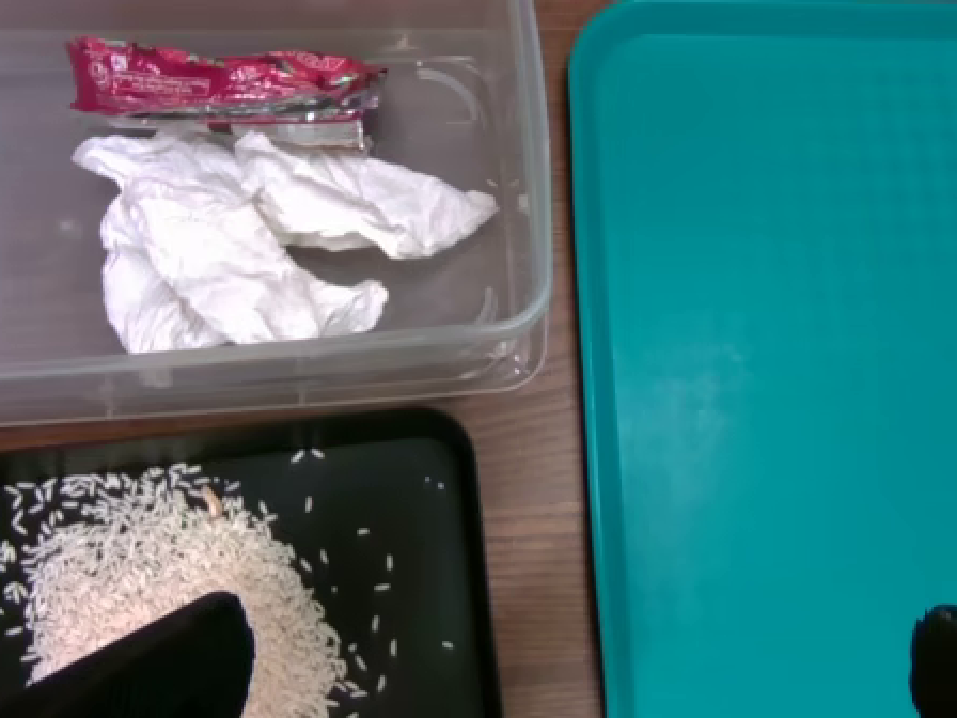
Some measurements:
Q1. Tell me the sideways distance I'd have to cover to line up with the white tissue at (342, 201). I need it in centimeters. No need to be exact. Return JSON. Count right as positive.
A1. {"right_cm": -10}

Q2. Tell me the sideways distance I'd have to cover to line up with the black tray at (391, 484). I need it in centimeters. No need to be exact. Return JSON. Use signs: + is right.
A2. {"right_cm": -9}

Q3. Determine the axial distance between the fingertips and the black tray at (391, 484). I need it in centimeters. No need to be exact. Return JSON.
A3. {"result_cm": 20}

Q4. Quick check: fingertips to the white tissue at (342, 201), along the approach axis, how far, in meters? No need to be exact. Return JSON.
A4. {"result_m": 0.23}

